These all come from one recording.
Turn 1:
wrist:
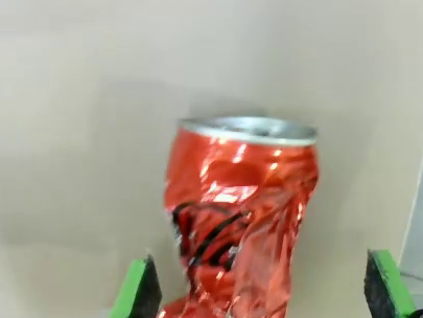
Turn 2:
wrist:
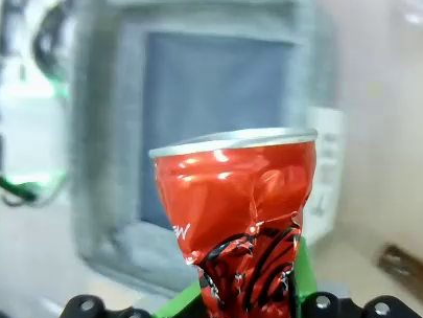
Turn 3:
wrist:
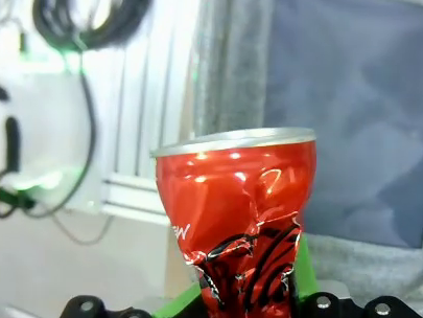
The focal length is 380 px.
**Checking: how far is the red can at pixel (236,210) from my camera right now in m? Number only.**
0.103

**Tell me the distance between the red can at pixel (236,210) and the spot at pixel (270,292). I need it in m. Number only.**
0.029

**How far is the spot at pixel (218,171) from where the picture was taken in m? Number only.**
0.101

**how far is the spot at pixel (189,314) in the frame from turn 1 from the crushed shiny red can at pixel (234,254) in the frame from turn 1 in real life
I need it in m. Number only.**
0.039

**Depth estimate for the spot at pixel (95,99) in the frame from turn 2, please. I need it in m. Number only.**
0.379

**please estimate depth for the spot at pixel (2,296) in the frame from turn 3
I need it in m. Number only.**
1.616

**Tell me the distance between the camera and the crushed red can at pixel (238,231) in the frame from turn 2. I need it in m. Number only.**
0.103

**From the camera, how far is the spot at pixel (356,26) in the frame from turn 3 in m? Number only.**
0.279

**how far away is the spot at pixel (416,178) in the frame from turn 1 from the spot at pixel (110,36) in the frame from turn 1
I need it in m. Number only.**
0.157

